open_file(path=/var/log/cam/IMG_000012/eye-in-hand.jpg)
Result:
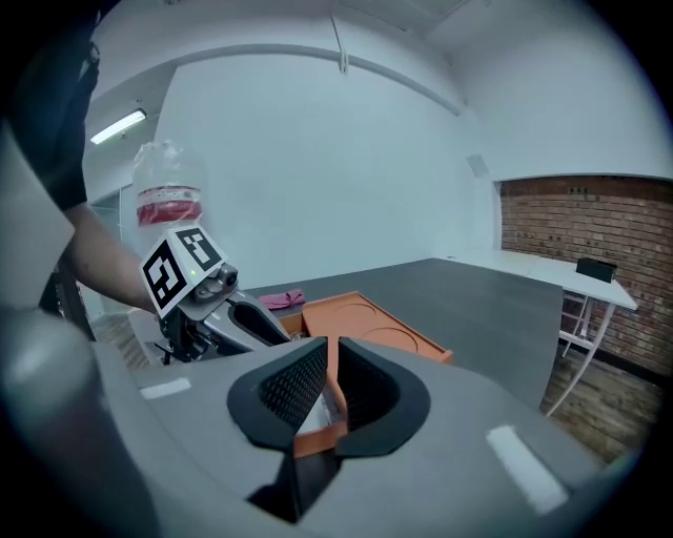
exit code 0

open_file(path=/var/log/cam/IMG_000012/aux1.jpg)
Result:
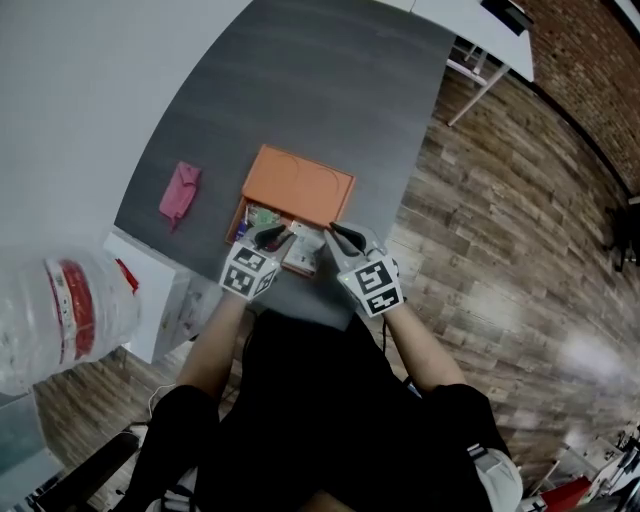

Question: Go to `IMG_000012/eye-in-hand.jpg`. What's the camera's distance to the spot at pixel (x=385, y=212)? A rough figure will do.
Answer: about 32 inches

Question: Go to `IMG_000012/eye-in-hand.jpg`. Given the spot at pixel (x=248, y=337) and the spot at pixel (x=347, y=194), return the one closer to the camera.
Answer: the spot at pixel (x=248, y=337)

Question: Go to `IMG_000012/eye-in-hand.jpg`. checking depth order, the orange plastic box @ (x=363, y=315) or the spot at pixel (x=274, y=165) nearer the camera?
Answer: the orange plastic box @ (x=363, y=315)

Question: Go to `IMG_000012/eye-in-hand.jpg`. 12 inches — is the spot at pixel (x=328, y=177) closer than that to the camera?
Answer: no

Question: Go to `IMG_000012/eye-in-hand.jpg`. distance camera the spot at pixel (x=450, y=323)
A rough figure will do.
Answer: about 12 inches

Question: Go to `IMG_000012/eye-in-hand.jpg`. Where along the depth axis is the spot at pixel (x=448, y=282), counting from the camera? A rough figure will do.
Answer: about 22 inches

